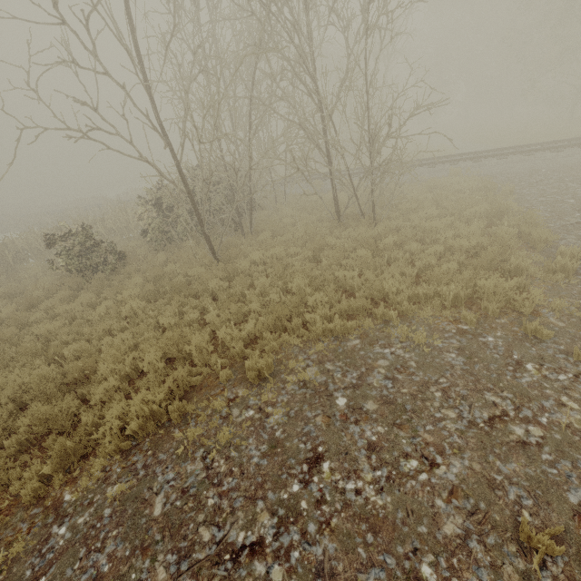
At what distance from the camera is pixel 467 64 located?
97.0 ft

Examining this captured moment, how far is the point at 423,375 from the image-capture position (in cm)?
480

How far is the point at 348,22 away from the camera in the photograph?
8.65 meters

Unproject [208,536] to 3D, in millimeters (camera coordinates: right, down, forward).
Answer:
(-963, 2890, 3406)

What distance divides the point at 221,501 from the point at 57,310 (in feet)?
27.2

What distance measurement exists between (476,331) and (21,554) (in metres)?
7.51

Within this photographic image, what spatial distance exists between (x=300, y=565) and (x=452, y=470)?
2041 mm

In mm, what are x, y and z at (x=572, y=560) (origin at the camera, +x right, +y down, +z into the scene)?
(2606, 2497, 2686)

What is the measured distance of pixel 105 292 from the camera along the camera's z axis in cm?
964

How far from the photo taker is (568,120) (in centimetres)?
2052

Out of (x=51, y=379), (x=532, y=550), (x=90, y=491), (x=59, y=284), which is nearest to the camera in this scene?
(x=532, y=550)

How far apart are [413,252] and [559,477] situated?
236 inches

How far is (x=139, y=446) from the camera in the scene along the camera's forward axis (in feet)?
15.4

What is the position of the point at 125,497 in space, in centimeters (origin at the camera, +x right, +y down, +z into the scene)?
(-227, 285, 400)

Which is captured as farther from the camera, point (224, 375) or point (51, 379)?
point (51, 379)

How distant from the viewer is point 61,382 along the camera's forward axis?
6.12 metres

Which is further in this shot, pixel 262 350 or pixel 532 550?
pixel 262 350

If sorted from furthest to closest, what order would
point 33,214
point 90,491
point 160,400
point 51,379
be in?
point 33,214
point 51,379
point 160,400
point 90,491

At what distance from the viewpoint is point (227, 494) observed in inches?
149

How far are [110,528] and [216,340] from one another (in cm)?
365

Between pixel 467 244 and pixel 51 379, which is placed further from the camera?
pixel 467 244
